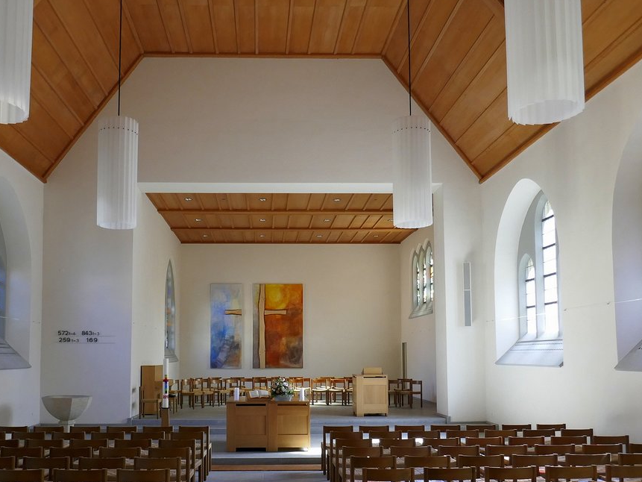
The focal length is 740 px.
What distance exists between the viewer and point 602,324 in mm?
10080

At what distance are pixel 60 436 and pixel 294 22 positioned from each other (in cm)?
839

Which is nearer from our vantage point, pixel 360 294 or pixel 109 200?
pixel 109 200

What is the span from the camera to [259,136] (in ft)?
47.5

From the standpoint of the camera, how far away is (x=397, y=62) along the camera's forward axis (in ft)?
47.1

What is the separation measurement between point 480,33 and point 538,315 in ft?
16.5

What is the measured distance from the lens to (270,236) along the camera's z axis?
23.2 m

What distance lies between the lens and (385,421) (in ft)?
46.7

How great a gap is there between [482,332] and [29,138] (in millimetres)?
9180

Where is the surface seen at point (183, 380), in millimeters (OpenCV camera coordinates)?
(-3657, 3687, 19484)

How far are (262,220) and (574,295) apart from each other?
431 inches

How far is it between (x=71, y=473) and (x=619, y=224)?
24.5 feet

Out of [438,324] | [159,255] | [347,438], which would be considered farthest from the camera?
[159,255]

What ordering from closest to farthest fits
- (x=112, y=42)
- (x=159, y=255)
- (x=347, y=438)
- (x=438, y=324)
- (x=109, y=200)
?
(x=347, y=438) → (x=109, y=200) → (x=112, y=42) → (x=438, y=324) → (x=159, y=255)

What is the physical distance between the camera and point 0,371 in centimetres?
1205

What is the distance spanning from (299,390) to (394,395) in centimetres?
477

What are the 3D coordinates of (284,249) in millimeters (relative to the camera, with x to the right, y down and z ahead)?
(-1207, 284, 24423)

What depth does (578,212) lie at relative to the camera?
10.8 m

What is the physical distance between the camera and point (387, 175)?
47.2 feet

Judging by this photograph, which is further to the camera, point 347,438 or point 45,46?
point 45,46

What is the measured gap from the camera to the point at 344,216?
1975 cm

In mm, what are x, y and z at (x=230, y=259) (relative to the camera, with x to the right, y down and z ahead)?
(-2983, 599, 24232)

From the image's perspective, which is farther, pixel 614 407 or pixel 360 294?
pixel 360 294
